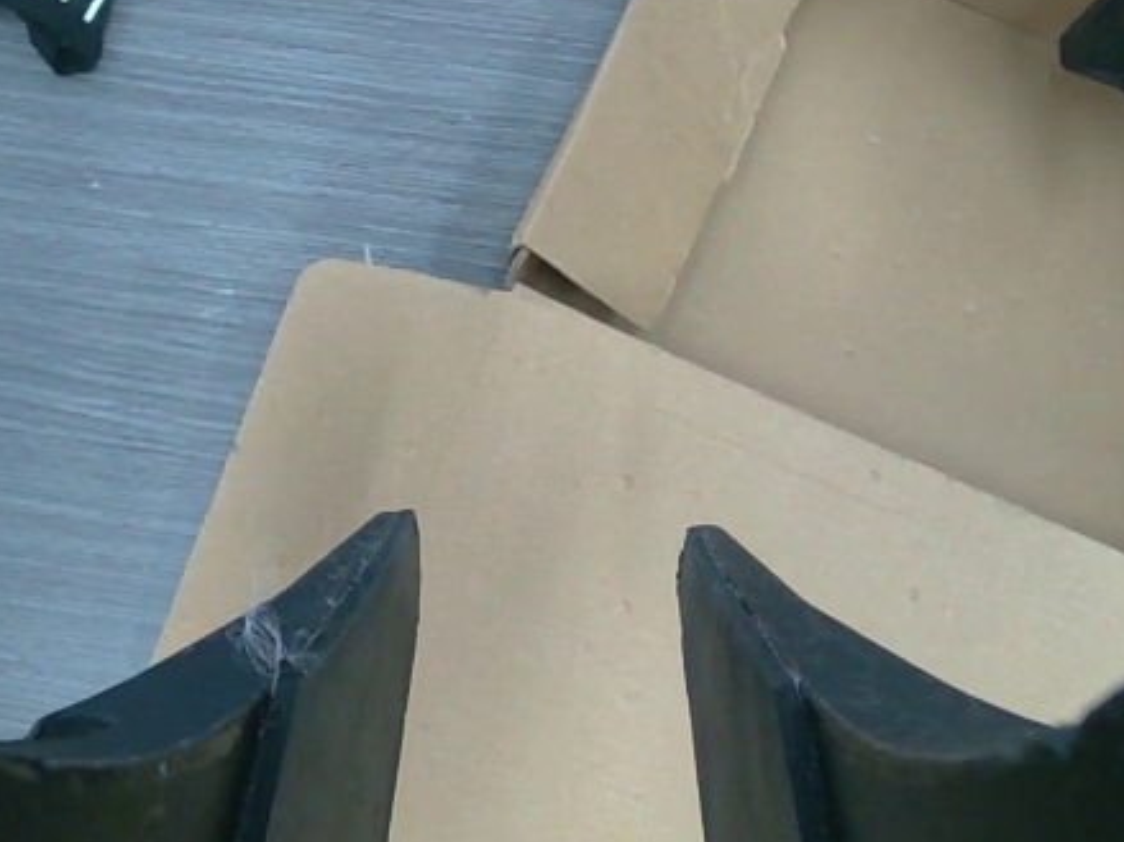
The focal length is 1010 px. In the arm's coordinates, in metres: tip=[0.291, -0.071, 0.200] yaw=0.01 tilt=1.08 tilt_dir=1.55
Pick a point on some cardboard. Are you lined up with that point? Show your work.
Cardboard: at (948, 246)
Going straight down, the gripper lands at: (517, 574)
Error right in the image ~ 0.153 m
Error up in the image ~ 0.119 m
Image right, in the arm's axes = (cos(yaw), sin(yaw)) = (cos(0.01), sin(0.01)) = (1.000, 0.010)
Image up, in the arm's axes = (-sin(yaw), cos(yaw)) = (-0.010, 1.000)
Move = error right * image right + error up * image up = 0.153 * (1.000, 0.010) + 0.119 * (-0.010, 1.000) = (0.152, 0.121) m
New position = tip + move = (0.291, -0.071) + (0.152, 0.121) = (0.443, 0.050) m
Distance to move = sqrt(0.152**2 + 0.121**2) = 0.194 m
Lined up (within 0.02 m)? 0.194 >= 0.02, so no
